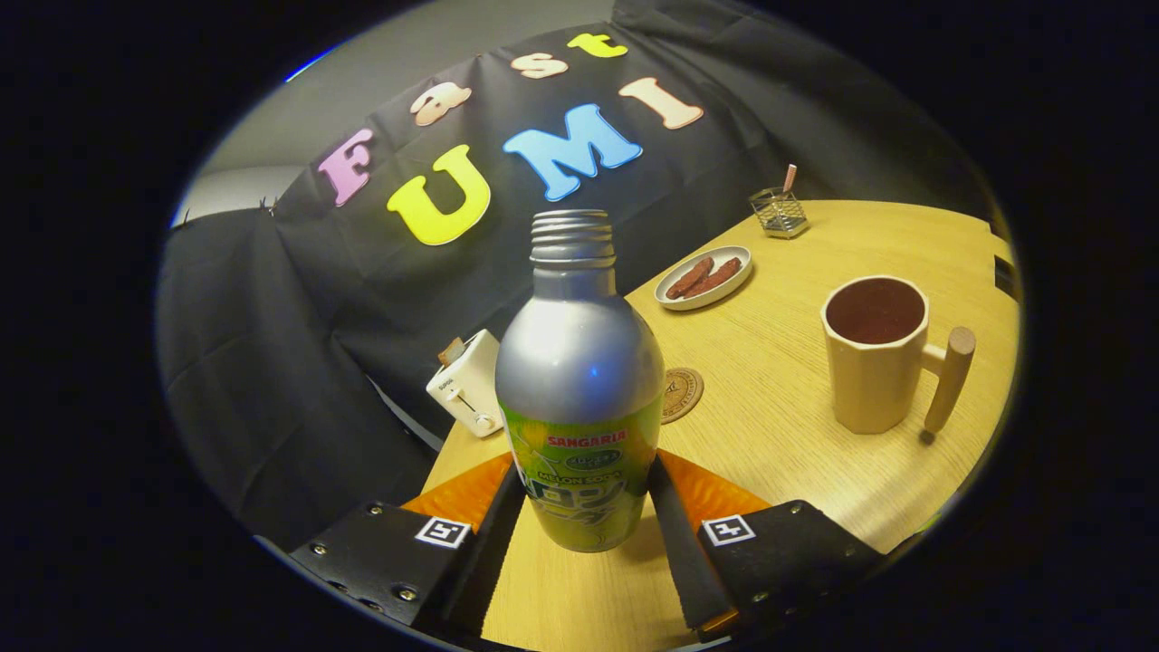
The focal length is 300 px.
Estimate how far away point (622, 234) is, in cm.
71.3
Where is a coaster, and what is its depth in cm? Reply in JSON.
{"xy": [682, 394], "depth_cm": 31.2}
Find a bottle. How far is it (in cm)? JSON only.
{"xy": [579, 381], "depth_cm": 8.3}
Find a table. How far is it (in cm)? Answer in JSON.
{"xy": [797, 471], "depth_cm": 15.8}
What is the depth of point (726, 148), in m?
0.65
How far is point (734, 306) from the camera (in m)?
0.40
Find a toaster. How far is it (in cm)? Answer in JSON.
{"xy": [468, 384], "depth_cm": 43.5}
